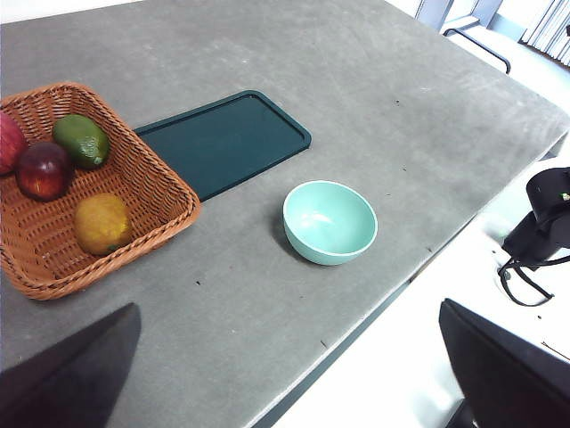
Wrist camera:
Prompt: If the camera were rotated 180 degrees about its viewing axis, would the orange fruit seen at (102, 224) appear to the right of the gripper?
(a) yes
(b) no
Response: a

Prompt: Drag the orange fruit seen at (102, 224) horizontally toward the nearest side edge of the frame. Which of its sides is at the front, right or left?
(a) left
(b) right
Response: a

